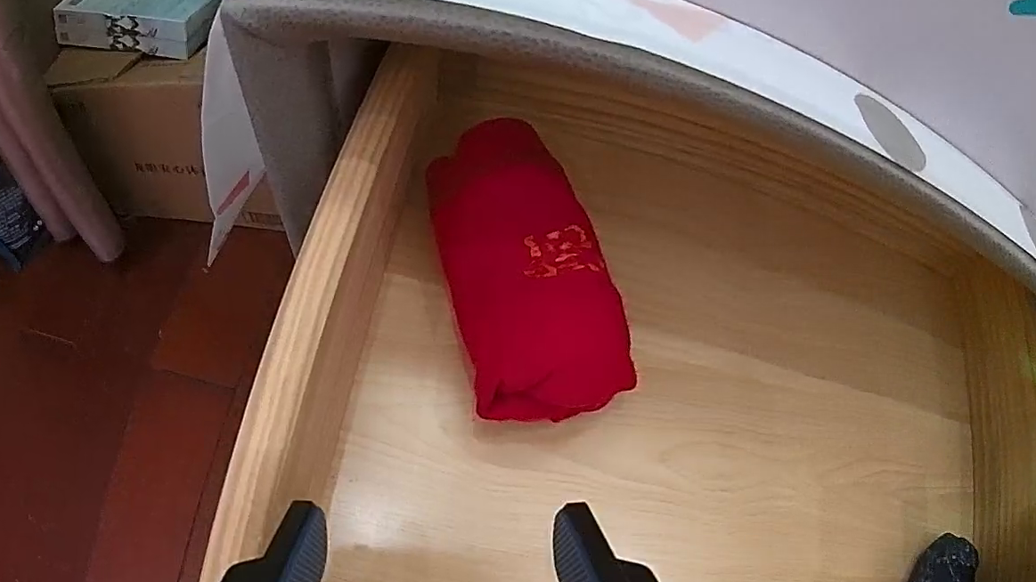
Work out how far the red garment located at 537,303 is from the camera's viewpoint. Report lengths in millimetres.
Depth: 193 millimetres.
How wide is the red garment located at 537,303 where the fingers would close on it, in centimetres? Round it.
6 centimetres
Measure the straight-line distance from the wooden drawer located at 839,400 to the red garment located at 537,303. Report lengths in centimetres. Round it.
Roughly 19 centimetres.
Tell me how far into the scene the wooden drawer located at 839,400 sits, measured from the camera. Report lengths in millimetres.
Around 239 millimetres.
